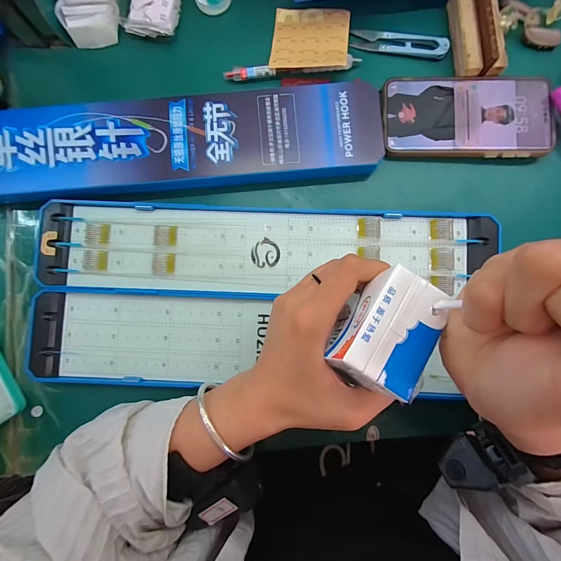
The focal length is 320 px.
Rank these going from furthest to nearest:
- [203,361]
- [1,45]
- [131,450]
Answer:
[1,45] > [203,361] > [131,450]

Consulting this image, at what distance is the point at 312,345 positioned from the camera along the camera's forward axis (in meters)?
0.20

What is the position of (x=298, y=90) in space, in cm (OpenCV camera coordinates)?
(1.7, -18.8, 31.2)

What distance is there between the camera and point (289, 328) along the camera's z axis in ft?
0.67

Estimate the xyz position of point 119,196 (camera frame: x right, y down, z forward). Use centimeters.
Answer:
(-15.9, -8.3, 31.3)

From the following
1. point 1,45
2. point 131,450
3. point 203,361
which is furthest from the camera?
point 1,45

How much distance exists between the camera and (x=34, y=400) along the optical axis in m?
0.31

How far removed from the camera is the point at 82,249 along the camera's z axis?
1.043 feet

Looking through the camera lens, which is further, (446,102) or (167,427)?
(446,102)

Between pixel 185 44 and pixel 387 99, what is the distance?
0.23 metres

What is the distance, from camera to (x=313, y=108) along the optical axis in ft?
1.01

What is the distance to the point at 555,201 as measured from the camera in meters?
0.32

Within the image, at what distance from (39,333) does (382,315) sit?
0.33 meters

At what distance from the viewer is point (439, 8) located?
34.8cm

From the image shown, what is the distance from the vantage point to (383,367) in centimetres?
16.2

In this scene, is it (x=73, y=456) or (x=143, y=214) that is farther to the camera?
(x=143, y=214)

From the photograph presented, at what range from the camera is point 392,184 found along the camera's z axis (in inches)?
12.71

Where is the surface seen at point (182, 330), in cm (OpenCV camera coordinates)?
(-9.6, 4.9, 31.1)

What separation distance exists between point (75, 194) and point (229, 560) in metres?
0.35

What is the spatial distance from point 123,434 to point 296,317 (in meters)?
0.17

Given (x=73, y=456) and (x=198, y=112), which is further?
(x=198, y=112)

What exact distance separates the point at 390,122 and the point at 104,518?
1.384ft

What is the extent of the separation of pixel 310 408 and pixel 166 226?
0.728ft
